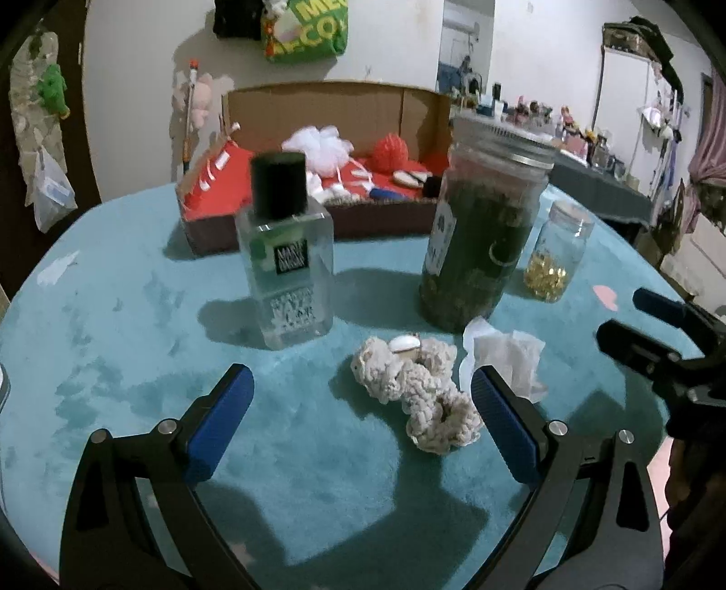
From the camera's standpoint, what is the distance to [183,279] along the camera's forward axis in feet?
0.644

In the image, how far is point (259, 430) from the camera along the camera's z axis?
0.386ft

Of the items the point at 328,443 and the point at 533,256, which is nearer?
the point at 328,443

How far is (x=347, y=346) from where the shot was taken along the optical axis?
0.162m

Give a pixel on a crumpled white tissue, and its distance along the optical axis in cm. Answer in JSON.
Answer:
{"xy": [504, 358], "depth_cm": 14.5}

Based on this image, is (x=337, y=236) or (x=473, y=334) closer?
(x=473, y=334)

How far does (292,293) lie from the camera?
0.450 feet

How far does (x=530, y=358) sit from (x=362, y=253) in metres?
0.154

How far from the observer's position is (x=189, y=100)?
0.759 m

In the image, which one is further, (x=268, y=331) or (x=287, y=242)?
(x=268, y=331)

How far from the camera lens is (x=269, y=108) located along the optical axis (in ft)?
1.152

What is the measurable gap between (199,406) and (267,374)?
6.9cm

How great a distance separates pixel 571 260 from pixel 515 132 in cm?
14.0

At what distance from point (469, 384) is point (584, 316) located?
0.153 meters

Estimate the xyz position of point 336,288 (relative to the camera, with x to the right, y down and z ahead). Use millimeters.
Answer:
(-18, -1, 199)

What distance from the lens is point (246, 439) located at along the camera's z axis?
11.3cm

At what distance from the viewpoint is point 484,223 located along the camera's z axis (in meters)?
0.126

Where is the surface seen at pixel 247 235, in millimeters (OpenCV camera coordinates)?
(-48, -23, 111)
